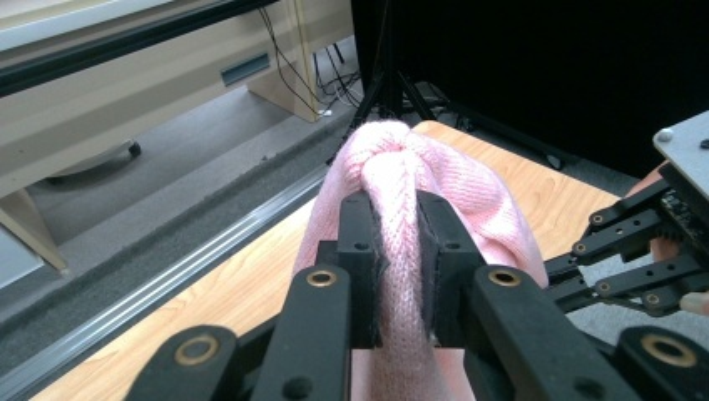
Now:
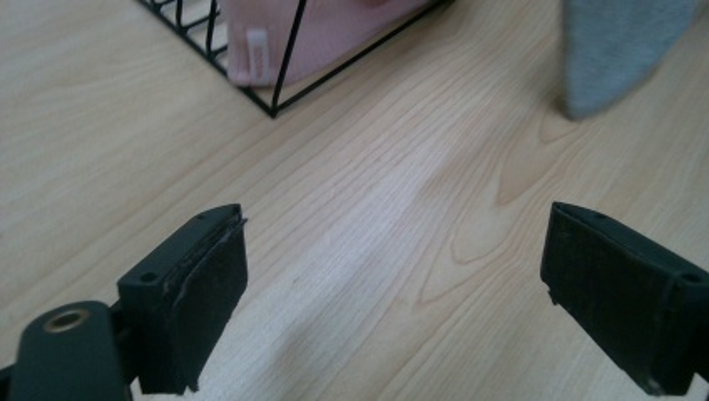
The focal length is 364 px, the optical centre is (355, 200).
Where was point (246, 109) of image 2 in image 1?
out of view
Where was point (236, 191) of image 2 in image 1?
out of view
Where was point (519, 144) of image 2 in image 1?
out of view
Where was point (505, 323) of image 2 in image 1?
out of view
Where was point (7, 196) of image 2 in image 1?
out of view
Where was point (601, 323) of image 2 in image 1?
on the gripper
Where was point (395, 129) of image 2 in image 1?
out of view
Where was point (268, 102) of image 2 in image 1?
out of view
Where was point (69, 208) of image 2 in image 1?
out of view
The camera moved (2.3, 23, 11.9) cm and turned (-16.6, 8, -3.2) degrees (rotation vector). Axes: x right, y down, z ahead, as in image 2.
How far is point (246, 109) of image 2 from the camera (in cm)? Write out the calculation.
In image 1: out of view, so can't triangulate
Depth: about 21.2 cm
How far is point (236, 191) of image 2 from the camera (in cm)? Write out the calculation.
In image 1: out of view, so can't triangulate
Depth: about 18.7 cm
